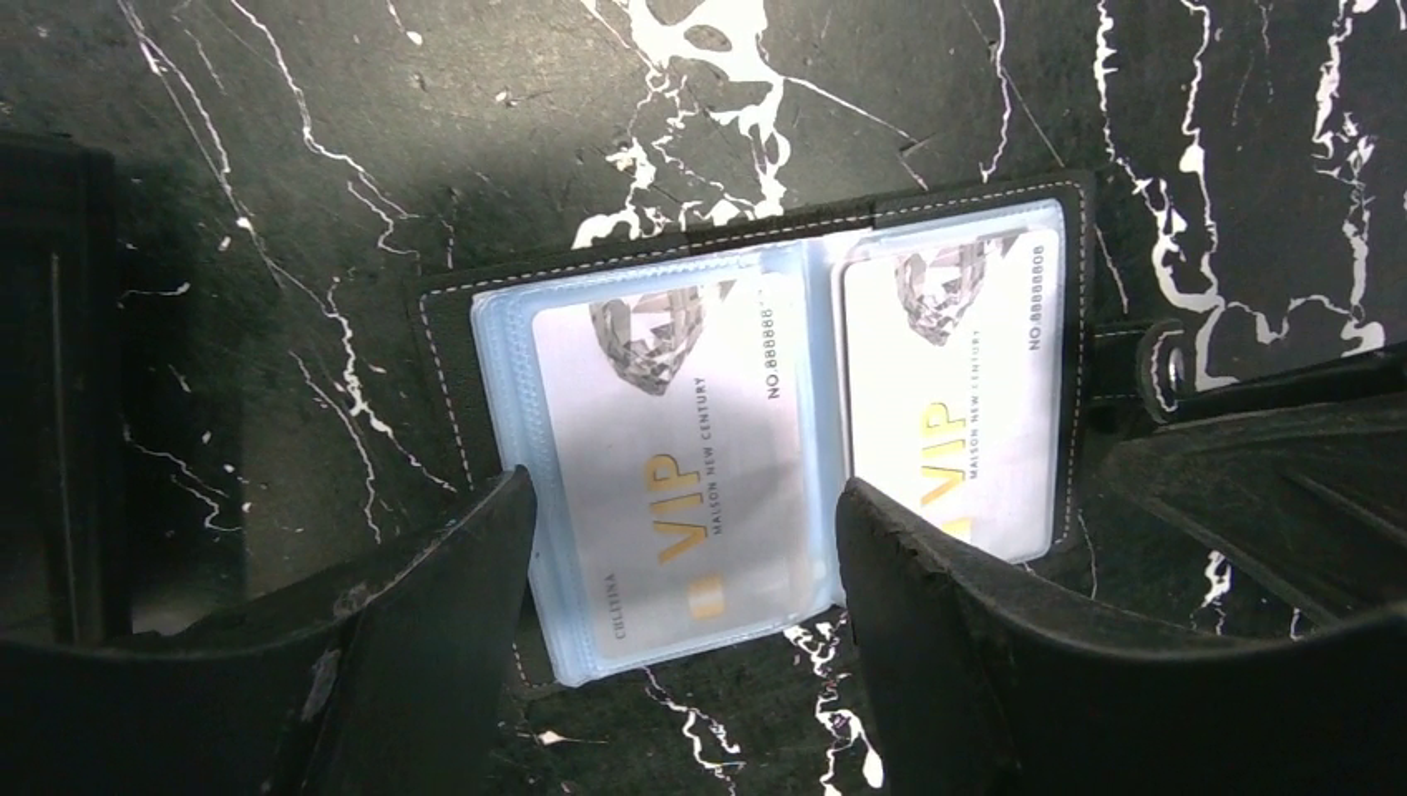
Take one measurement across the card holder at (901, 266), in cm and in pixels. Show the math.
Physical size: about 9.6 cm
Edge pixels: (747, 225), (828, 606)
Apparent size = sqrt((828 - 747)^2 + (606 - 225)^2) = 390 px
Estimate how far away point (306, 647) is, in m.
0.066
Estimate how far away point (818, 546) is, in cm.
17.6
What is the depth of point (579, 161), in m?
0.146
